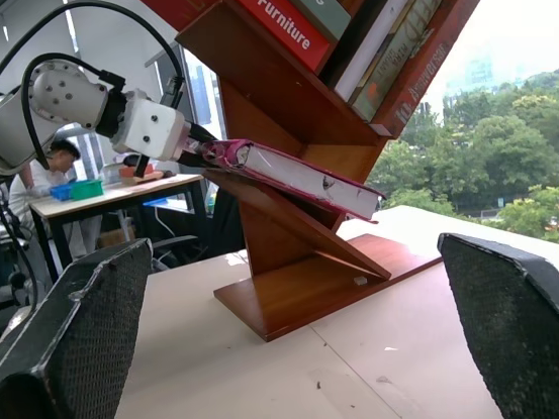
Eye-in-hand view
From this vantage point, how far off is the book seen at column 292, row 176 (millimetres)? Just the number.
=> 388
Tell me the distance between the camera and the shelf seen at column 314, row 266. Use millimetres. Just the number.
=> 608
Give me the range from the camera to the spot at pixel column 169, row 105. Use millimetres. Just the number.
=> 390
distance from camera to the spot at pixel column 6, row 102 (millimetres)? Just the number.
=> 354
